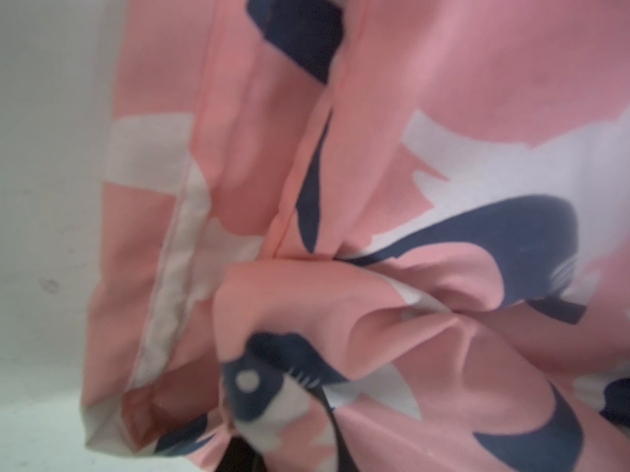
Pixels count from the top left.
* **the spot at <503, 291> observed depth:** 84 mm
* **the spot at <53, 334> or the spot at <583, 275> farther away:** the spot at <583, 275>
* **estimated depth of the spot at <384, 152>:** 58 mm
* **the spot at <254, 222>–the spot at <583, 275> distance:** 99 mm
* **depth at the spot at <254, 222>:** 67 mm
